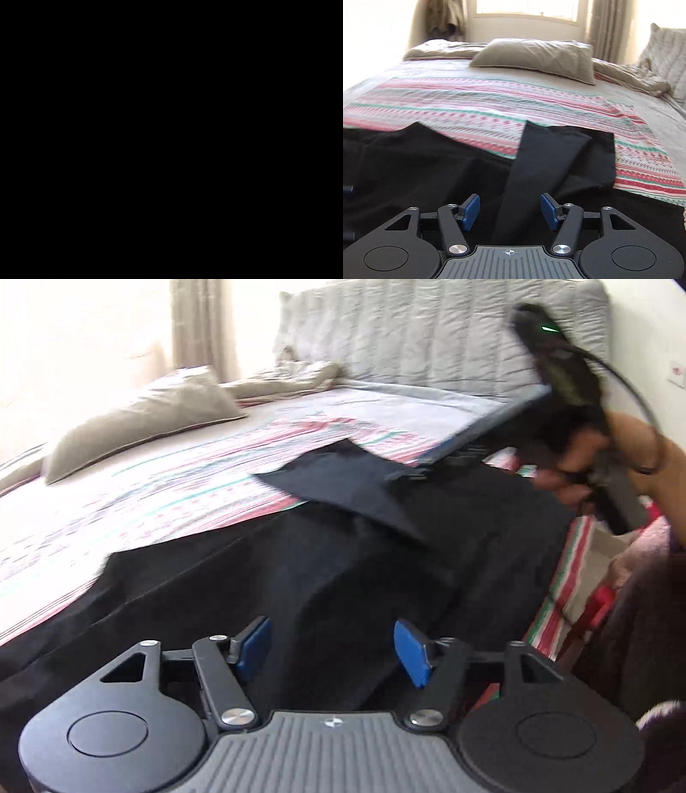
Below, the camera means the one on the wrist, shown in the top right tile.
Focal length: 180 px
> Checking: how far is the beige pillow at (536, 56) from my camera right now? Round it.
32 inches
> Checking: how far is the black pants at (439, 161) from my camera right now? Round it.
11 inches
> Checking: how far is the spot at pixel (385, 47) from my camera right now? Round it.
55 inches
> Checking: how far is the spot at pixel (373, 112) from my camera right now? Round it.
17 inches
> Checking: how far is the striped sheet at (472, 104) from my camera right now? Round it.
18 inches
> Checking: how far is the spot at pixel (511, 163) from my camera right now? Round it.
11 inches
